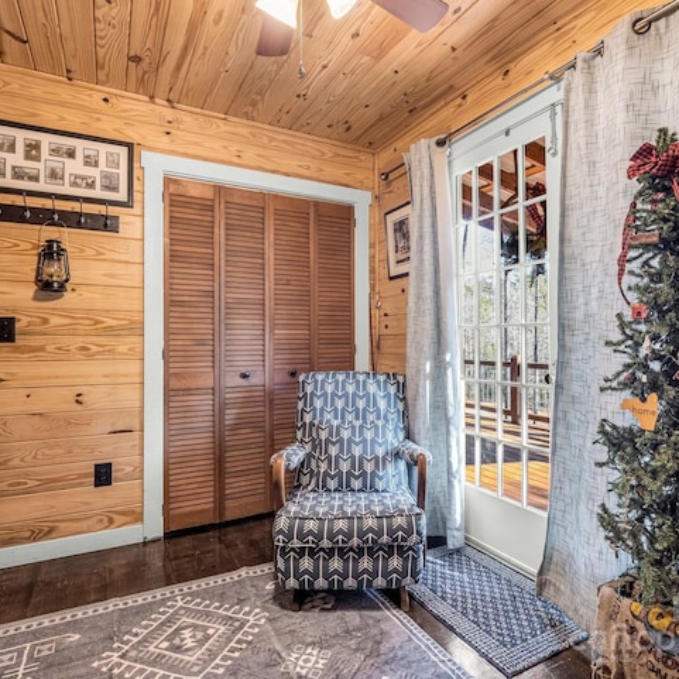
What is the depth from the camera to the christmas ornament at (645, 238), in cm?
129.1
